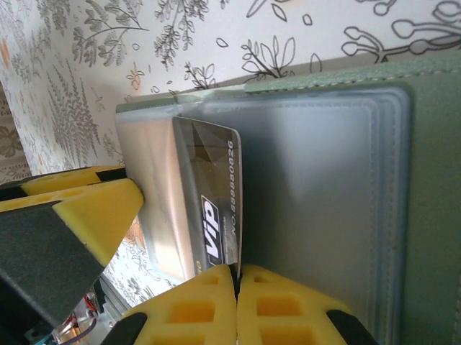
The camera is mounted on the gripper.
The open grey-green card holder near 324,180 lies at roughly 7.2 centimeters from the camera.
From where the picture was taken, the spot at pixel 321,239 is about 7.8 centimeters away.
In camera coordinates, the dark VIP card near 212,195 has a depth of 10.1 centimeters.
